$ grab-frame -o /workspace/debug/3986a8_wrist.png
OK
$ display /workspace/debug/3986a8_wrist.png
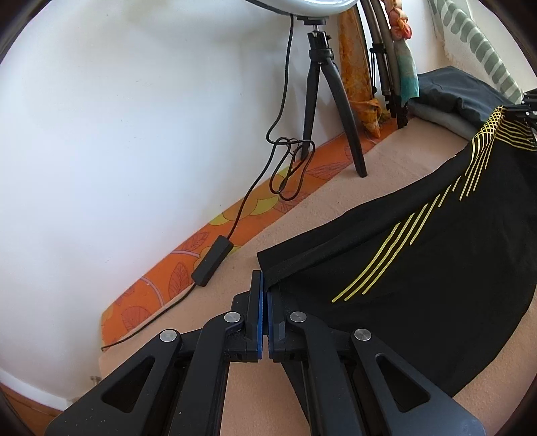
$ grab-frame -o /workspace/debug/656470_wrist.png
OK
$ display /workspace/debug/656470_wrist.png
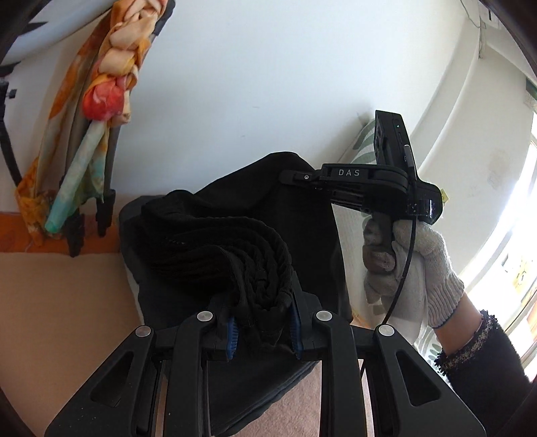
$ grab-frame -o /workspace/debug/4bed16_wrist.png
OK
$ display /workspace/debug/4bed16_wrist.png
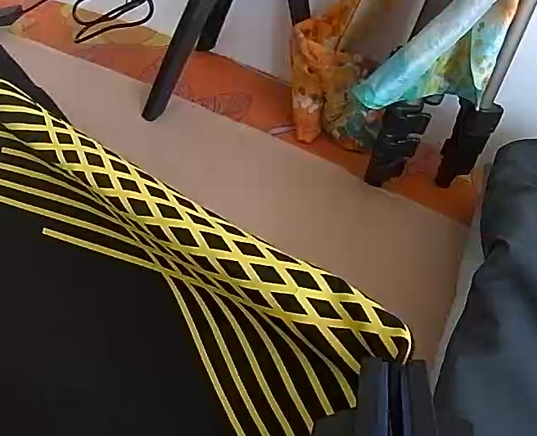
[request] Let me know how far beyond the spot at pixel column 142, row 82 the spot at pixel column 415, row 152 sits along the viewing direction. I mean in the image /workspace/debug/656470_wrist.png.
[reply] 23.2 inches
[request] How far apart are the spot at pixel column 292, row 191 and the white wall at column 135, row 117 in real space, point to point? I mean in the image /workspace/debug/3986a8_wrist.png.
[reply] 9.2 inches
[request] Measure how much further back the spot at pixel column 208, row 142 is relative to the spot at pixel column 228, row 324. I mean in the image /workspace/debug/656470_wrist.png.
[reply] 9.0 inches
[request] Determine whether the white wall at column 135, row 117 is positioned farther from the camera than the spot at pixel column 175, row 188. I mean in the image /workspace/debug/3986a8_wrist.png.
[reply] nope
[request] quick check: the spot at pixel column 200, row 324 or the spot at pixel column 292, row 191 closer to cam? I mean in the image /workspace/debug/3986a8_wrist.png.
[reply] the spot at pixel column 200, row 324
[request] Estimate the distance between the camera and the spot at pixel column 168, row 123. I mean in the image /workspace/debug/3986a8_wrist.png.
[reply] 8.2 inches
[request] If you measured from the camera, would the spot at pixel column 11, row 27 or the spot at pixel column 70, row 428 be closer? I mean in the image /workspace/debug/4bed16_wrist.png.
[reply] the spot at pixel column 70, row 428
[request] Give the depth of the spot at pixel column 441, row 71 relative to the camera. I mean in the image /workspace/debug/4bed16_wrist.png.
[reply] 10.4 inches
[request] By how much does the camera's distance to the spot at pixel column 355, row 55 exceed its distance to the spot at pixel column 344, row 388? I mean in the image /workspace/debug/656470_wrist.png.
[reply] 10.5 inches
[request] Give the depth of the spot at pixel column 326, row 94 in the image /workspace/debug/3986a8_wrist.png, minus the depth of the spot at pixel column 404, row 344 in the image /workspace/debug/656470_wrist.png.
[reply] 8.9 inches
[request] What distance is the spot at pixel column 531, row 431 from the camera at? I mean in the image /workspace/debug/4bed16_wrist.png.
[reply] 6.1 inches
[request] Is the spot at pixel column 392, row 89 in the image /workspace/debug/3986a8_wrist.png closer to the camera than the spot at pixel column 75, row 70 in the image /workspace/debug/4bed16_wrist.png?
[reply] yep
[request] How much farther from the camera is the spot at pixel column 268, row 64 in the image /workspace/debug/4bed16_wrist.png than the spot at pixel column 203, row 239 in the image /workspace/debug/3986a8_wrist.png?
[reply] 4.5 inches
